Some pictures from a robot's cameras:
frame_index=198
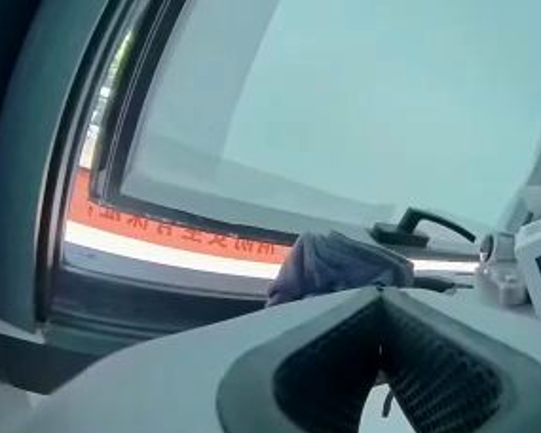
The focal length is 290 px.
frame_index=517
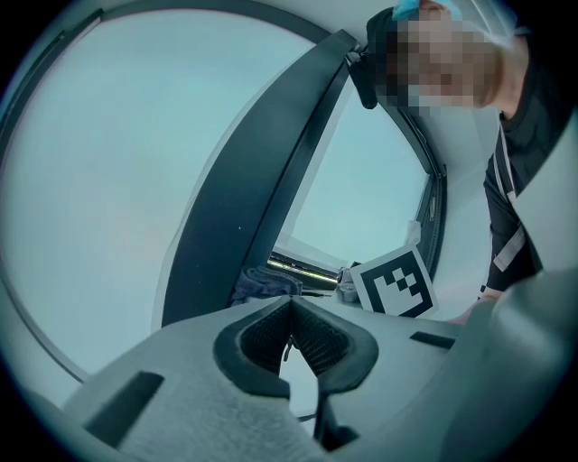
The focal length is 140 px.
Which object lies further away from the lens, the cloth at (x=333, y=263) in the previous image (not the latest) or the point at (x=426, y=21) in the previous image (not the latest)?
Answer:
The point at (x=426, y=21) in the previous image (not the latest) lies farther out.
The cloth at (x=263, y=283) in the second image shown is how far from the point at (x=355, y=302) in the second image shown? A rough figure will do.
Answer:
Around 10 cm, point to point.
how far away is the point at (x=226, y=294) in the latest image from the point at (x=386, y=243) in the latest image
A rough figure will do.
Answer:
My estimate is 70 cm.
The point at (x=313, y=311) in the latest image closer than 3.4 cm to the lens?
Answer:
Nope
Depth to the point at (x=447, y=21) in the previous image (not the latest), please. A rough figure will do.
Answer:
I'd estimate 29 cm.
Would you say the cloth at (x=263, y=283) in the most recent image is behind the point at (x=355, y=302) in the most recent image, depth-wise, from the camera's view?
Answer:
Yep
